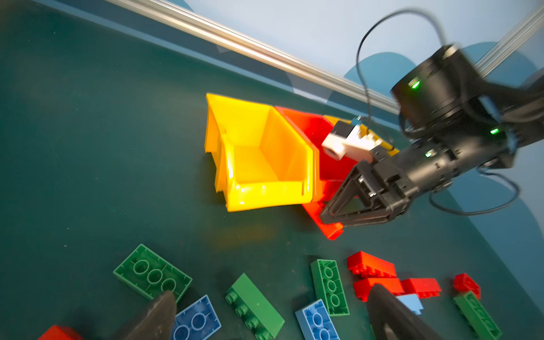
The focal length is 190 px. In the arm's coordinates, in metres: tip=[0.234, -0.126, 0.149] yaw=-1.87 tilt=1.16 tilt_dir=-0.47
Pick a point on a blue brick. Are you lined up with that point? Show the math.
Blue brick: at (197, 323)
Spot straight below the gripper: (218, 321)
Offset right in the image ≈ -0.018 m
Offset up in the image ≈ -0.001 m
Image right, in the arm's axes = (cos(yaw), sin(yaw)) = (cos(-1.87), sin(-1.87)) = (-0.295, -0.956)
Image up, in the arm's axes = (-sin(yaw), cos(yaw)) = (0.956, -0.295)
Move = offset right × image right + offset up × image up = -0.018 × (-0.295, -0.956) + (-0.001) × (0.956, -0.295) = (0.004, 0.018) m
New position = tip + move = (0.234, -0.126) + (0.004, 0.018) = (0.238, -0.108) m
Distance to move = √(0.004² + 0.018²) = 0.018 m
Lined up (within 0.02 m)? 0.018 < 0.02, so yes
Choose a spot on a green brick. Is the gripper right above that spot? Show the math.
Green brick: at (148, 273)
Spot straight below the gripper: (218, 321)
Offset right in the image ≈ -0.073 m
Offset up in the image ≈ 0.036 m
Image right, in the arm's axes = (cos(yaw), sin(yaw)) = (cos(-1.87), sin(-1.87)) = (-0.295, -0.956)
Image up, in the arm's axes = (-sin(yaw), cos(yaw)) = (0.956, -0.295)
Move = offset right × image right + offset up × image up = -0.073 × (-0.295, -0.956) + 0.036 × (0.956, -0.295) = (0.056, 0.059) m
New position = tip + move = (0.234, -0.126) + (0.056, 0.059) = (0.290, -0.067) m
Distance to move = √(0.056² + 0.059²) = 0.081 m
Lined up (within 0.02 m)? 0.081 ≥ 0.02, so no
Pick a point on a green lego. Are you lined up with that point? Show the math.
Green lego: at (327, 282)
Spot straight below the gripper: (218, 321)
Offset right in the image ≈ 0.136 m
Offset up in the image ≈ 0.043 m
Image right, in the arm's axes = (cos(yaw), sin(yaw)) = (cos(-1.87), sin(-1.87)) = (-0.295, -0.956)
Image up, in the arm's axes = (-sin(yaw), cos(yaw)) = (0.956, -0.295)
Move = offset right × image right + offset up × image up = 0.136 × (-0.295, -0.956) + 0.043 × (0.956, -0.295) = (0.001, -0.143) m
New position = tip + move = (0.234, -0.126) + (0.001, -0.143) = (0.235, -0.269) m
Distance to move = √(0.001² + (-0.143)²) = 0.143 m
Lined up (within 0.02 m)? 0.143 ≥ 0.02, so no
